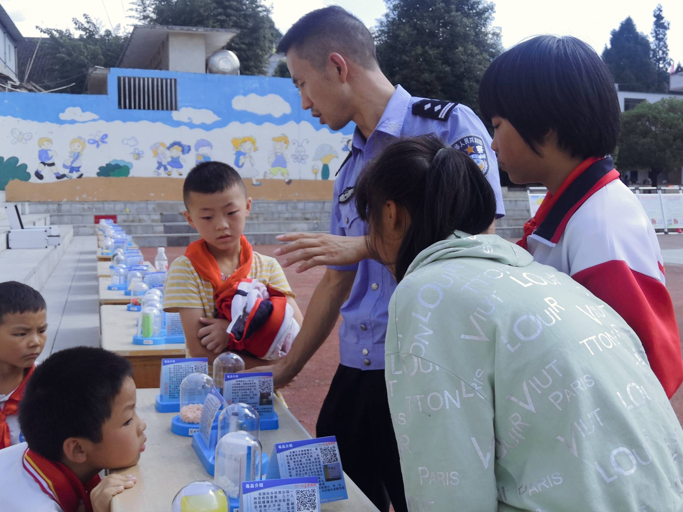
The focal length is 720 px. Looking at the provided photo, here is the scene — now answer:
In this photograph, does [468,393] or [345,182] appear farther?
[345,182]

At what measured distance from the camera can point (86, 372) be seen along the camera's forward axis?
1.62 meters

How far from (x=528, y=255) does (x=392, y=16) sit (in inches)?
1201

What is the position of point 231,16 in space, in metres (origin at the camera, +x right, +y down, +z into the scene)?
(-4.74, -10.27, 31.12)

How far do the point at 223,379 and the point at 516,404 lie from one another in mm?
1258

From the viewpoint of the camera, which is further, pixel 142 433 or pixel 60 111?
pixel 60 111

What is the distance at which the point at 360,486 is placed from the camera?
2130 mm

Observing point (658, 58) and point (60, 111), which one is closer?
point (60, 111)

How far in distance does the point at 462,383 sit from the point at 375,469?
114cm

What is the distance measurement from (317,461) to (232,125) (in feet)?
62.7

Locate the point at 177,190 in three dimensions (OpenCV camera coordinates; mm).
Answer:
(-4384, -1751, 19332)

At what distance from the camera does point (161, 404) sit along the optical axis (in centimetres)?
217

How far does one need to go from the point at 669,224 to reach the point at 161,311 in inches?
827

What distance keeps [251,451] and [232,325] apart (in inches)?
34.8

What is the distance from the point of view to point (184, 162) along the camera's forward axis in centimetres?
1951

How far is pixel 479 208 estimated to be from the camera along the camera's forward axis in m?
1.36

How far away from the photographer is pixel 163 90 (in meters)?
19.5

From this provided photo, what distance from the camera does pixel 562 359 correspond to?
1.03 meters

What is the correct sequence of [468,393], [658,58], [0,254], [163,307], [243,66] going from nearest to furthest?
1. [468,393]
2. [163,307]
3. [0,254]
4. [243,66]
5. [658,58]

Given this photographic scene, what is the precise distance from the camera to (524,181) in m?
1.37

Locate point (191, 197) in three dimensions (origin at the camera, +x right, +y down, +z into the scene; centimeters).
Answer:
(-54, -21, 261)

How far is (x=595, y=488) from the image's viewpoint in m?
1.01

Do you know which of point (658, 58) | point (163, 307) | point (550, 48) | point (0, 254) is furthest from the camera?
point (658, 58)
